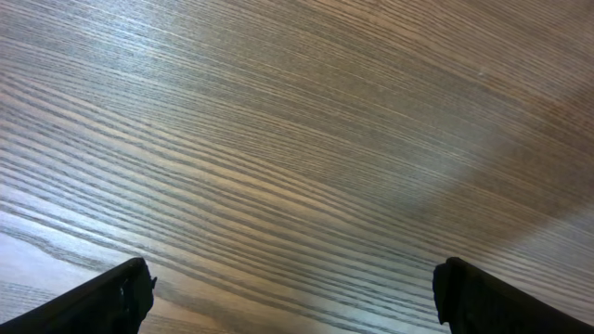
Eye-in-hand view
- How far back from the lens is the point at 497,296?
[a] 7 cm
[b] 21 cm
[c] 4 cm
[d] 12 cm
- a
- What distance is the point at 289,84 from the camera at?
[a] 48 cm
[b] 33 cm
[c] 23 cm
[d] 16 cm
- c
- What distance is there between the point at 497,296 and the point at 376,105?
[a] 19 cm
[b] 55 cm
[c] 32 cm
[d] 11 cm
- a
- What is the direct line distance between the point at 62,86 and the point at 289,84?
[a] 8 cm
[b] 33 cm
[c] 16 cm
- c
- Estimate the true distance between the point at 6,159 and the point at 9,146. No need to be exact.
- 1 cm
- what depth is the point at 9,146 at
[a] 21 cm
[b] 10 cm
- a
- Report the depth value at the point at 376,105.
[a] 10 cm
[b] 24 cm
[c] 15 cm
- b
